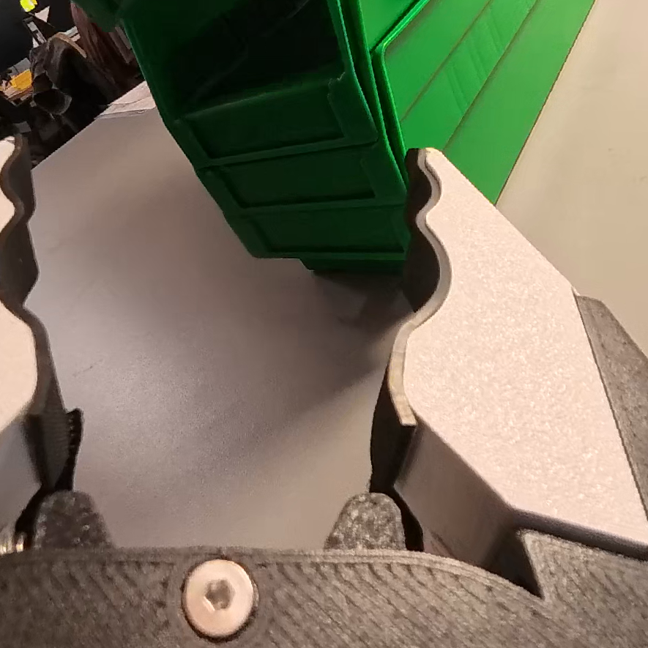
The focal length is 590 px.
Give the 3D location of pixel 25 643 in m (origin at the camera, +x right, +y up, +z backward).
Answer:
(-0.025, -0.025, -0.051)

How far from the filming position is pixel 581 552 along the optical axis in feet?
0.232

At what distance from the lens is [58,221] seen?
56.0cm

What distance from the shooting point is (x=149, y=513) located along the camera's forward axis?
0.234 metres

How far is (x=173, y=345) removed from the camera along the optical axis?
0.305m

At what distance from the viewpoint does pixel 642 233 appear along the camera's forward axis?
228 mm

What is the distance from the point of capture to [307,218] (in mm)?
234

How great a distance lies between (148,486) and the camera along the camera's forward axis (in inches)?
9.59

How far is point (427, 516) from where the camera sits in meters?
0.081

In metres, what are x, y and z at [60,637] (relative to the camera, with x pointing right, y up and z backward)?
(-0.022, -0.025, -0.052)

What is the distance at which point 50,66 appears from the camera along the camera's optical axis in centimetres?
295.8

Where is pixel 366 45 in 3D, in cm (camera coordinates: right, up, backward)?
(1.2, 8.4, -16.8)
